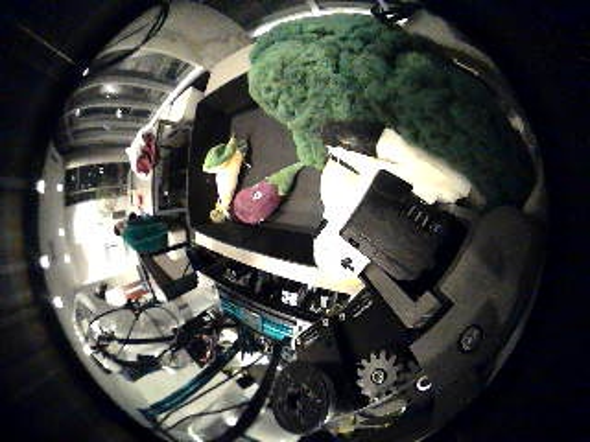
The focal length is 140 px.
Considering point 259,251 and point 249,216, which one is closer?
point 259,251

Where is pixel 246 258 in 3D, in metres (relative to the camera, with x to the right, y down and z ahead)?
(-0.164, 0.144, 0.465)

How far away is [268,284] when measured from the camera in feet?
2.713

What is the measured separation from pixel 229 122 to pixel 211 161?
204 mm

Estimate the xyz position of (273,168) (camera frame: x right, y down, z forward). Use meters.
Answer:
(-0.051, -0.133, 0.359)

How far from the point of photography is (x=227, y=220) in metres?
0.435

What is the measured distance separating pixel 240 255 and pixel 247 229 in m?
0.161

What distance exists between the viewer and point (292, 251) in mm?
255

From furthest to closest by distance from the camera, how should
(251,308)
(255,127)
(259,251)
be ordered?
(251,308), (255,127), (259,251)

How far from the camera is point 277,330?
384mm

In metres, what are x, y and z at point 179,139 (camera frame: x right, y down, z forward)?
(-1.961, -1.371, 1.757)

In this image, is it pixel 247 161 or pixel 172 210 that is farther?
pixel 172 210

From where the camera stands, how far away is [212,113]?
328 mm

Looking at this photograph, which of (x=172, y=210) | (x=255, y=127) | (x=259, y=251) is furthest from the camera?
(x=172, y=210)

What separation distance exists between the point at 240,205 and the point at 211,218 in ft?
0.544

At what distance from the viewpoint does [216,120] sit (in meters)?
0.348

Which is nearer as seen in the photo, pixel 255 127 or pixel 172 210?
pixel 255 127

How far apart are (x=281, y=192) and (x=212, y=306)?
1.912ft

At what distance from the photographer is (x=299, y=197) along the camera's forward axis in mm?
342

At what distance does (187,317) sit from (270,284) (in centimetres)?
53.3

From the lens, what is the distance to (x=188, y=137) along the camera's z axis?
161.7 centimetres

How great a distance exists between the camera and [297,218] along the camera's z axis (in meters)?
0.352

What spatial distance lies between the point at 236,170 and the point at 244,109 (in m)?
0.208
